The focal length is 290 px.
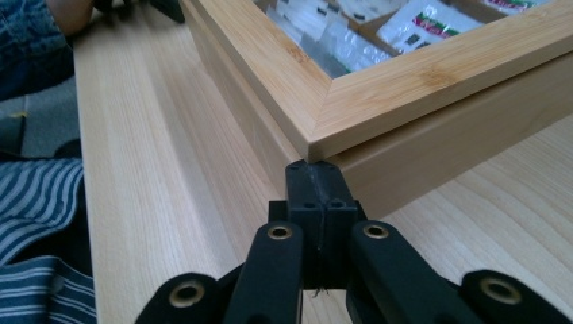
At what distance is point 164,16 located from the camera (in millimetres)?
362

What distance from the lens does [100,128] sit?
0.253 metres

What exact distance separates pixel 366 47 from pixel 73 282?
8.48 inches

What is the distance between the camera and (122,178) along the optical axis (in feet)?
0.714

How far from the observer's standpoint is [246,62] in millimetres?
122

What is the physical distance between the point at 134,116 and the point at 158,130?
3.4 centimetres

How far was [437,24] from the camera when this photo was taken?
164 millimetres

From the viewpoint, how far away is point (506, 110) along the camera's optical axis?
0.488ft

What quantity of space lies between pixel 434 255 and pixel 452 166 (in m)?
0.052

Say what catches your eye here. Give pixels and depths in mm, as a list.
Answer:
- striped shirt (34, 223): 202 mm
- denim sleeve (26, 34): 313 mm

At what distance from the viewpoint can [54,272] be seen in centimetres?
16.8

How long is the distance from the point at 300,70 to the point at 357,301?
3.12 inches

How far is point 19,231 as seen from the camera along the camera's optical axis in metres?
0.193

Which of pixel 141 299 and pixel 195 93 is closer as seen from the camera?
pixel 141 299

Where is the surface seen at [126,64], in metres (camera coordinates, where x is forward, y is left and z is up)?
(0.308, 0.168, 0.103)

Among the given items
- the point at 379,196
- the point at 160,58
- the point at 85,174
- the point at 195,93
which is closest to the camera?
the point at 379,196

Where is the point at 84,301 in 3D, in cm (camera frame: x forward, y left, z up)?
(17.2, 11.9, -8.3)

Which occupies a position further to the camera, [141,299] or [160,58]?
[160,58]
